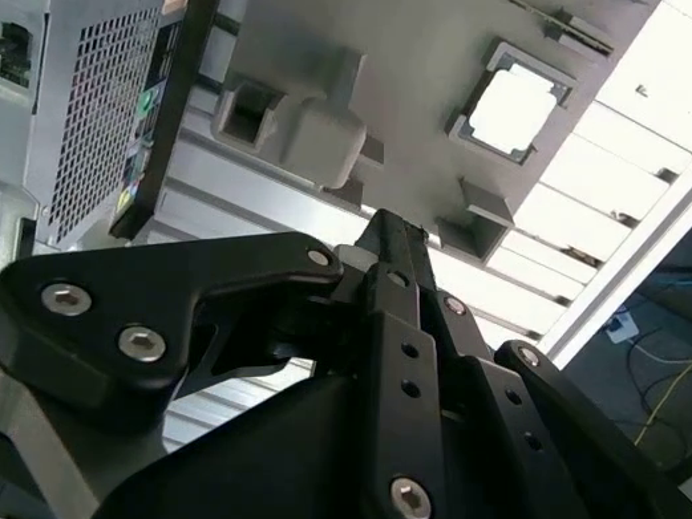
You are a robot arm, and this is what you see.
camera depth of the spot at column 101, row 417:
6.8 centimetres
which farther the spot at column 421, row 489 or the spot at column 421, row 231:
the spot at column 421, row 231
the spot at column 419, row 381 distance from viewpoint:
8.5 centimetres
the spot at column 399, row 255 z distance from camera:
13.8 centimetres
